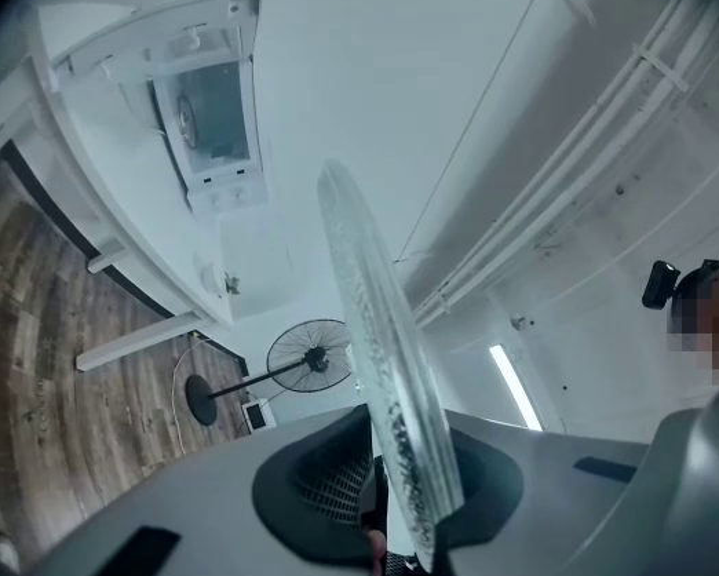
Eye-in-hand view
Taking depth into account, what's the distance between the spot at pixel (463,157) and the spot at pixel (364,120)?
~77.5cm
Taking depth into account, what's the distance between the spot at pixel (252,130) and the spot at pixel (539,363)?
~326.2cm
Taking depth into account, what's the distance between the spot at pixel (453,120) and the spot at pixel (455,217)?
~94.7cm
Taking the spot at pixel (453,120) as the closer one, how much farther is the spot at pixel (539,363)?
The spot at pixel (539,363) is 104.3cm farther back.
